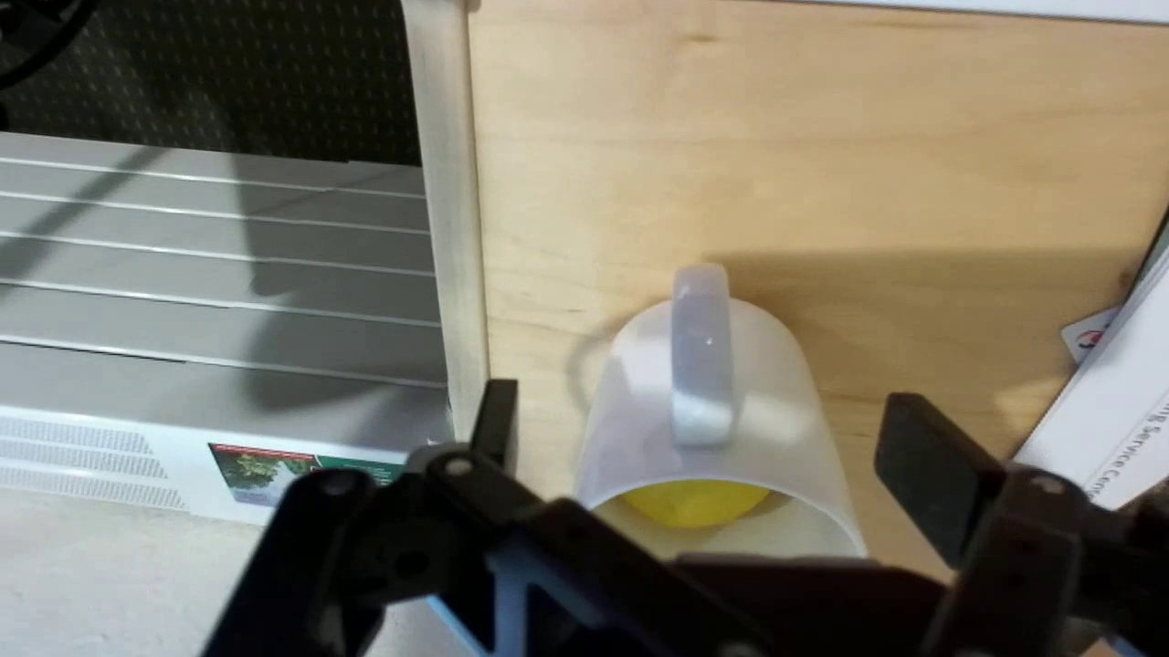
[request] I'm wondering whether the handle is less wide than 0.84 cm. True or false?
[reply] False
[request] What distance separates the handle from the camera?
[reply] Around 21.7 cm
